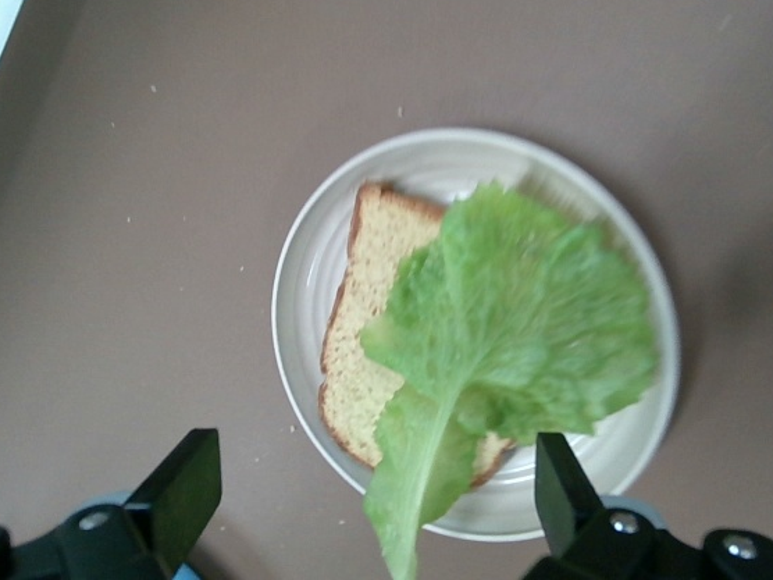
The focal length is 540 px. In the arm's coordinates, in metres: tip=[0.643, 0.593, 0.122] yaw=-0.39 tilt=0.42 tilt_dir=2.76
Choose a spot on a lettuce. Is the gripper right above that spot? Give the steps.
Lettuce: pixel (516, 333)
Going straight down, the gripper lands at: (462, 368)
Offset right in the image ~ 0.022 m
Offset up in the image ~ 0.015 m
Image right, in the arm's axes = (cos(yaw), sin(yaw)) = (cos(-0.39), sin(-0.39)) = (0.925, -0.380)
Image up, in the arm's axes = (-sin(yaw), cos(yaw)) = (0.380, 0.925)
Move = offset right * image right + offset up * image up = 0.022 * (0.925, -0.380) + 0.015 * (0.380, 0.925) = (0.026, 0.006) m
New position = tip + move = (0.643, 0.593) + (0.026, 0.006) = (0.669, 0.599) m
Distance to move = sqrt(0.026**2 + 0.006**2) = 0.027 m
Lined up (within 0.02 m)? 0.027 >= 0.02, so no
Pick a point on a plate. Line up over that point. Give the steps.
Plate: pixel (438, 163)
Going straight down, the gripper lands at: (462, 368)
Offset right in the image ~ -0.022 m
Offset up in the image ~ 0.088 m
Image right, in the arm's axes = (cos(yaw), sin(yaw)) = (cos(-0.39), sin(-0.39)) = (0.925, -0.380)
Image up, in the arm's axes = (-sin(yaw), cos(yaw)) = (0.380, 0.925)
Move = offset right * image right + offset up * image up = -0.022 * (0.925, -0.380) + 0.088 * (0.380, 0.925) = (0.013, 0.090) m
New position = tip + move = (0.643, 0.593) + (0.013, 0.090) = (0.656, 0.683) m
Distance to move = sqrt(0.013**2 + 0.090**2) = 0.091 m
Lined up already (within 0.02 m)? 0.091 >= 0.02, so no
